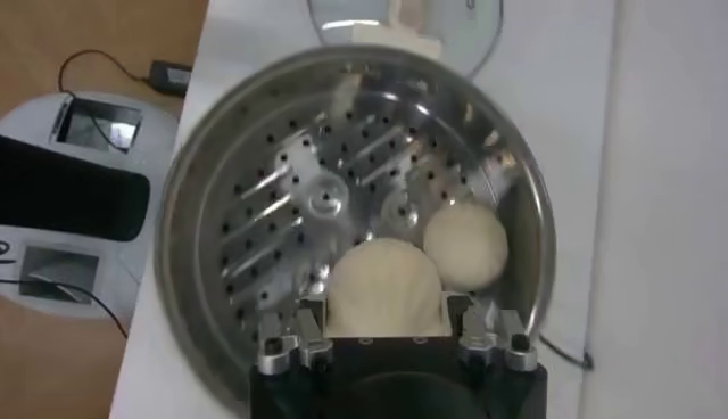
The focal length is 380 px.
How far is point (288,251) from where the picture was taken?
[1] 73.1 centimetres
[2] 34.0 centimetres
[2] 34.0 centimetres
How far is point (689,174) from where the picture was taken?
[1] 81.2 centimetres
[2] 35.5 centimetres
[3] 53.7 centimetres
[3] 53.7 centimetres
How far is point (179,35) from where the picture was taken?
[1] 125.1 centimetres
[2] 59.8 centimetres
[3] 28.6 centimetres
[1] 125.1 centimetres
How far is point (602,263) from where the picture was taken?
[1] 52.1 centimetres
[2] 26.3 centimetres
[1] 52.1 centimetres
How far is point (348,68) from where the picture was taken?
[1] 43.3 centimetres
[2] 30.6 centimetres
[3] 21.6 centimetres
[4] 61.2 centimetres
[2] 30.6 centimetres
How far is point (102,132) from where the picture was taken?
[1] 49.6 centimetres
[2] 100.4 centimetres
[2] 100.4 centimetres
